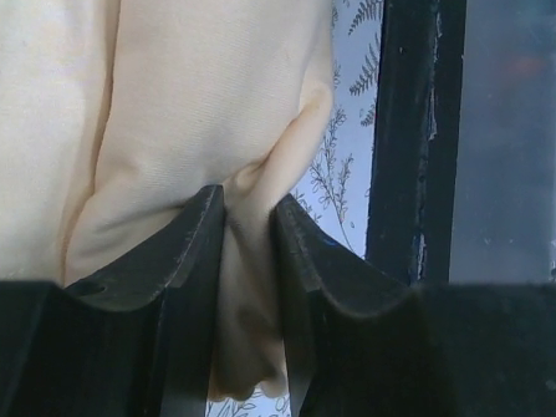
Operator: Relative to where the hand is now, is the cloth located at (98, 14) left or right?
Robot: left
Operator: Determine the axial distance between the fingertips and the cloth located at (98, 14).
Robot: around 0.027 metres
